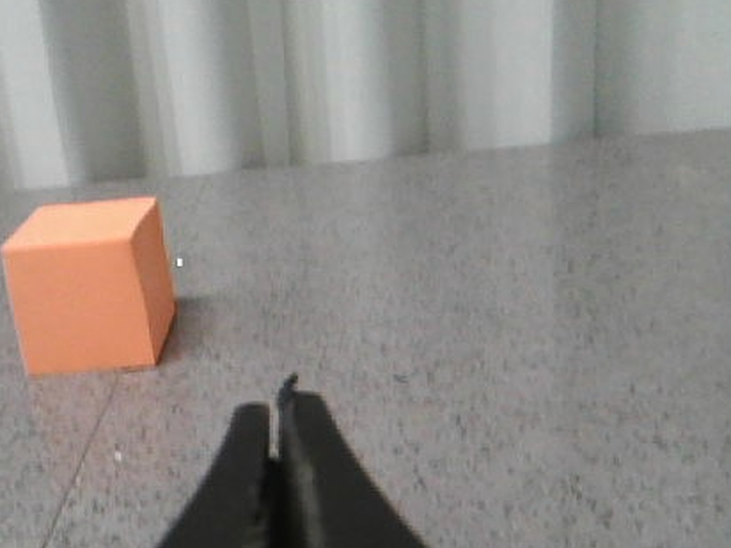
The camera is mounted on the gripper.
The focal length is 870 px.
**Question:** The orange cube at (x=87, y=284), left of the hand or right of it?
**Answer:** left

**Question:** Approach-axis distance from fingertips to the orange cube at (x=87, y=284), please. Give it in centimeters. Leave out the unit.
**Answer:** 25.4

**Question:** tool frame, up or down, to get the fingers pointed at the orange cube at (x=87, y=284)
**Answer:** down

